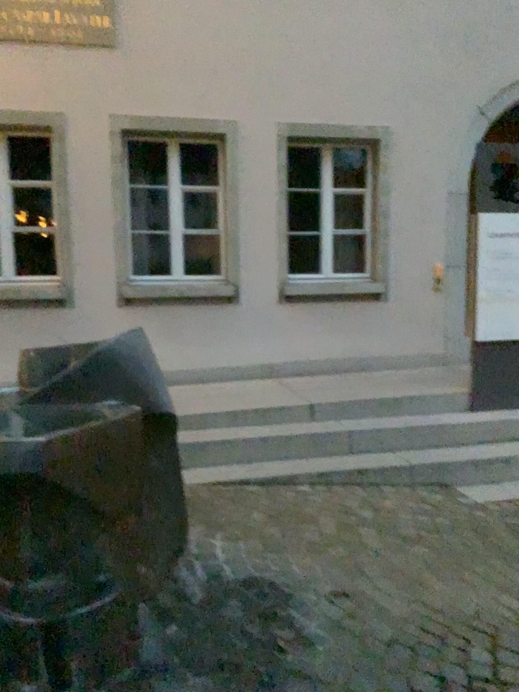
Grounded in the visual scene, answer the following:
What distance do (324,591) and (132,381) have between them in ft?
3.92

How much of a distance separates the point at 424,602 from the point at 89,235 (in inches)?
154

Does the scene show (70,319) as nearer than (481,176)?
No

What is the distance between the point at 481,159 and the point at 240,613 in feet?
12.2

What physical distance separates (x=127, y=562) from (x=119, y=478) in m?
0.38

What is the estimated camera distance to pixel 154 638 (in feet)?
6.48

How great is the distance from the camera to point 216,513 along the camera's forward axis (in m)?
3.05

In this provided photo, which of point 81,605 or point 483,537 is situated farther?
point 483,537

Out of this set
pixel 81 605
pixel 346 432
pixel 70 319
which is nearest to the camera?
pixel 81 605

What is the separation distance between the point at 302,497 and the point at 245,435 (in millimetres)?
692

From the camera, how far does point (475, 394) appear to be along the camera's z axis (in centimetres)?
446

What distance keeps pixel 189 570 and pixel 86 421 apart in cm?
94

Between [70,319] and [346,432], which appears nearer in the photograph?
[346,432]

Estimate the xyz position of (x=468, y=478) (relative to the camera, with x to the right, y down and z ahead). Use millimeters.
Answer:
(1371, 918, 3787)

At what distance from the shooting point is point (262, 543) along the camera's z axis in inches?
109

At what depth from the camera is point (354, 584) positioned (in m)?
2.48

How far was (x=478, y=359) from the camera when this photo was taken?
4.44m

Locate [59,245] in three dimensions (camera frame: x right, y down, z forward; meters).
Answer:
(-1.72, -0.80, 4.99)

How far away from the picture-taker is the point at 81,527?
1.85 metres

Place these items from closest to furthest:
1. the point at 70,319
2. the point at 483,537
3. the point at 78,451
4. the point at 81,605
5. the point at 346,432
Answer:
the point at 78,451, the point at 81,605, the point at 483,537, the point at 346,432, the point at 70,319

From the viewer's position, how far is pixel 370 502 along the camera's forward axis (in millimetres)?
3354

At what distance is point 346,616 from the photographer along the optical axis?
2.22 m

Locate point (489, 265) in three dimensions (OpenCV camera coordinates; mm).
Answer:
(1728, -550, 4324)
